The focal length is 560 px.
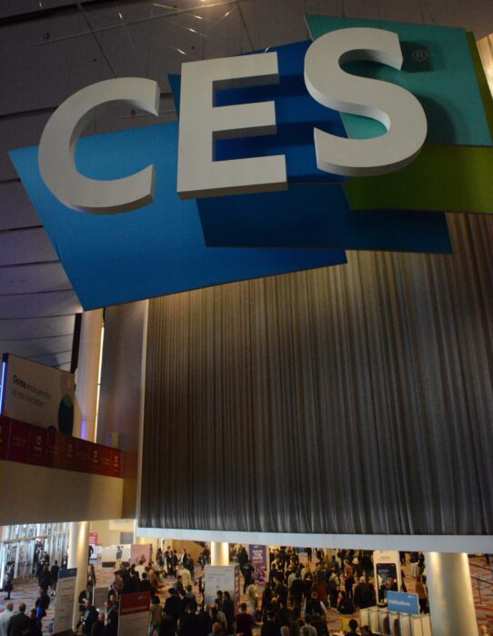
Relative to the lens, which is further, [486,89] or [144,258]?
[144,258]

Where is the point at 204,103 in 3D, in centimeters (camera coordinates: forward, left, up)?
(351, 27, 136)

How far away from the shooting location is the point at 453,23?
6.45 m

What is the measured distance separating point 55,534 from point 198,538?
16.9 m

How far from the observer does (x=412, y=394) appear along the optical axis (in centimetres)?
787

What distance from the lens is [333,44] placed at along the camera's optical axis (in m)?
3.57

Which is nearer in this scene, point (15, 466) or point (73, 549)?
point (15, 466)

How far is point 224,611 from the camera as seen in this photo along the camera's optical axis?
8.63m

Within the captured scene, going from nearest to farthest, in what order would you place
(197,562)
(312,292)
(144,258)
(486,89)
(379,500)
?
(486,89) → (144,258) → (379,500) → (312,292) → (197,562)

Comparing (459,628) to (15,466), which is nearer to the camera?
(459,628)

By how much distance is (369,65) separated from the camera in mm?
3975

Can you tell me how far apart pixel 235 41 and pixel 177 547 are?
20.7m

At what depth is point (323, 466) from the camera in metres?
8.76

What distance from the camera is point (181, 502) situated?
1079cm

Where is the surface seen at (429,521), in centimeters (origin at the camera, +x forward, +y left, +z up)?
(726, -240, -266)

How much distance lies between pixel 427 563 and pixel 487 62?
6567mm

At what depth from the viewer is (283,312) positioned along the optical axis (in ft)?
33.2

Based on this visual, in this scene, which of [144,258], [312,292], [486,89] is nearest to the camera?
[486,89]

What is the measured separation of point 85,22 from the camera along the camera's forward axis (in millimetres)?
6551

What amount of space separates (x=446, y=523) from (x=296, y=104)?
5.58 meters

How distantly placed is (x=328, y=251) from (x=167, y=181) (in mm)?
2013

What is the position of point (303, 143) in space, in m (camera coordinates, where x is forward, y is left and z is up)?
(4.06, -0.42, 1.28)

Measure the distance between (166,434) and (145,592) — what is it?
357cm
